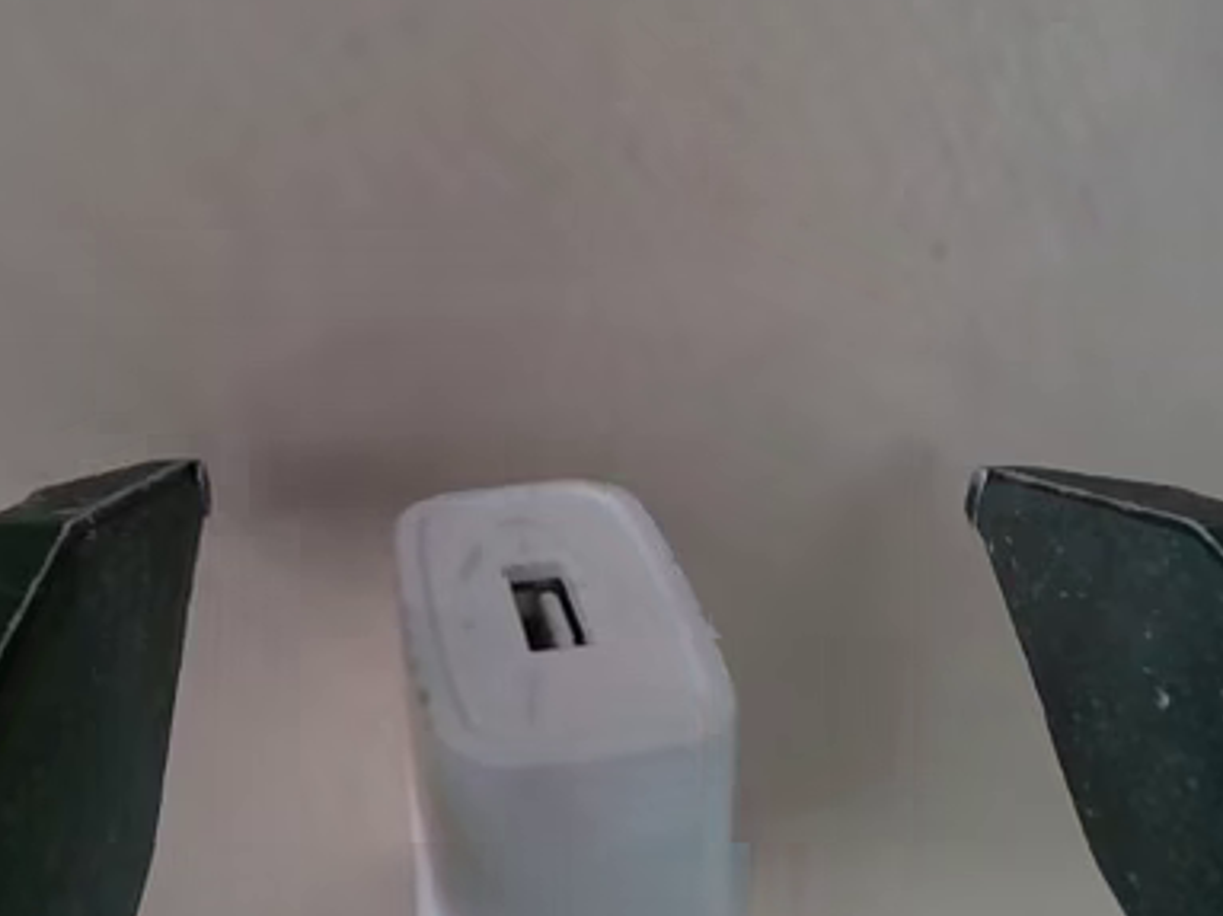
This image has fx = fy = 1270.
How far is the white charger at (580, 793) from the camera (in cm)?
8.8
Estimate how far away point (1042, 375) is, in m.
0.131
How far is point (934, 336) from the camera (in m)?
0.127
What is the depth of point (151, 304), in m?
0.109
